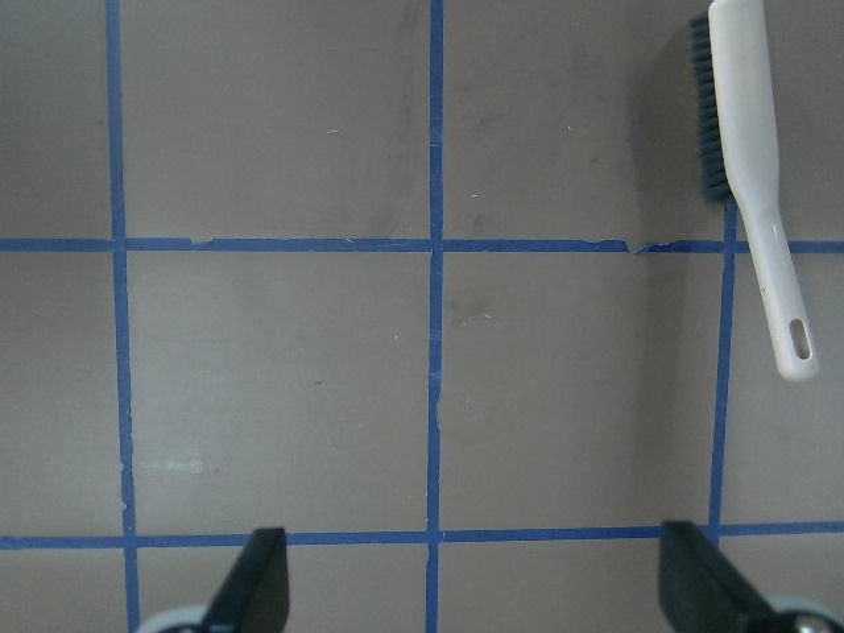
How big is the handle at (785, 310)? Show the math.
True span ≈ 12.1 cm
Opposite edges: (762, 211), (801, 380)
Span in pixels = √((801 − 762)² + (380 − 211)²) = 173 px
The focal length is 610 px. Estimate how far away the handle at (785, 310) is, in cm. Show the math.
Depth = focal length × true span ÷ span in pixels = 610 × 12.1 ÷ 173 = 42.7 cm
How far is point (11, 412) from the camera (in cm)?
47.8
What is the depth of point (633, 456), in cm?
50.7
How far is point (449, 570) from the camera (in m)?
0.509
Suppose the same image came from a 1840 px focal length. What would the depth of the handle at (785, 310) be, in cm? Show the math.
Depth = focal length × true span ÷ span in pixels = 1840 × 12.1 ÷ 173 = 128.7 cm
